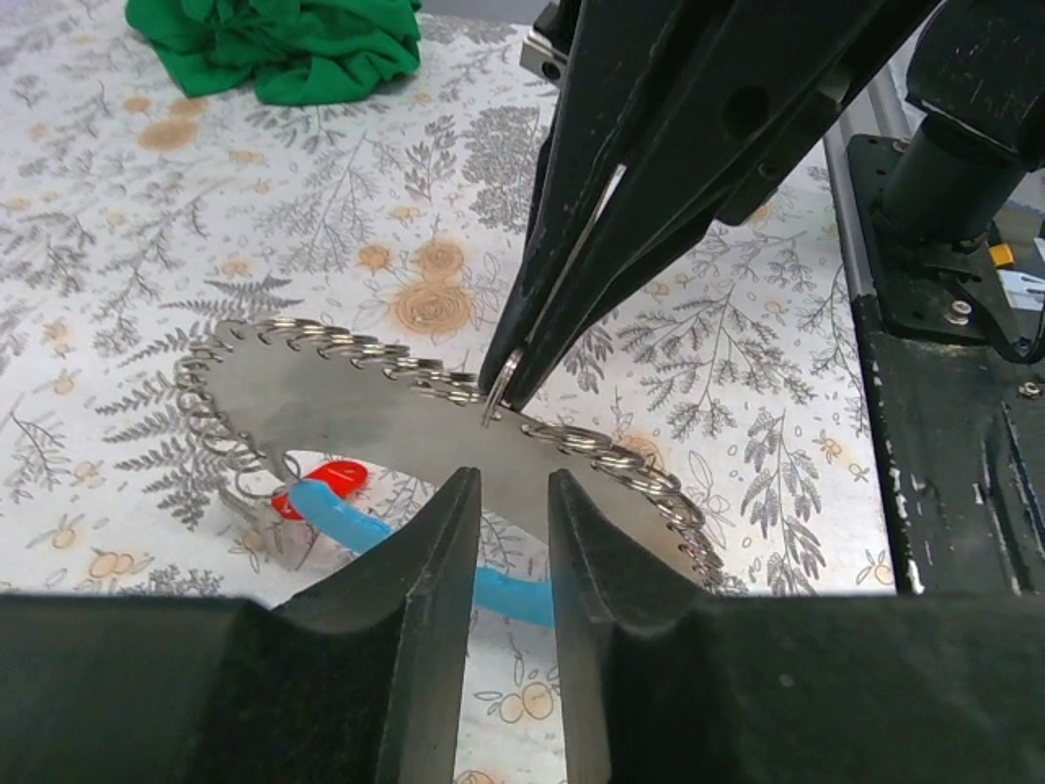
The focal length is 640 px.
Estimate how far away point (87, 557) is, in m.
0.26
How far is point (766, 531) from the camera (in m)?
0.28
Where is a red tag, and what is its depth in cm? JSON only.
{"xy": [343, 474], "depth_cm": 27.5}
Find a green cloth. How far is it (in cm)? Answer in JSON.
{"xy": [311, 53], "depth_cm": 47.6}
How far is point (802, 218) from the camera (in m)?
0.41
